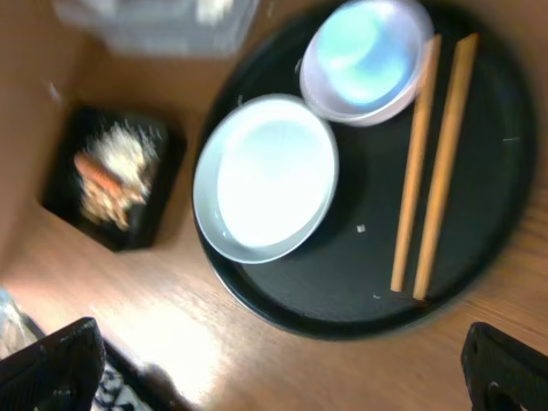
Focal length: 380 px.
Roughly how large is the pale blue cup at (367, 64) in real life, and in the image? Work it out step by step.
Actual span: about 9.8 cm
Edge pixels: (328, 19), (391, 92)
Apparent span = sqrt((391 - 328)^2 + (92 - 19)^2) = 96 px
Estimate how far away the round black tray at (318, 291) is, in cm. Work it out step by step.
Actual span: about 32.4 cm
Edge pixels: (277, 324), (519, 68)
Apparent span = sqrt((519 - 277)^2 + (324 - 68)^2) = 352 px
Distance = focal length * actual span / apparent span = 380 * 32.4 / 352 = 35.0 cm
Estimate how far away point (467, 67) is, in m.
0.34
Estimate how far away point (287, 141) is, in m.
0.43
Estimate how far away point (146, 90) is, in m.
0.60
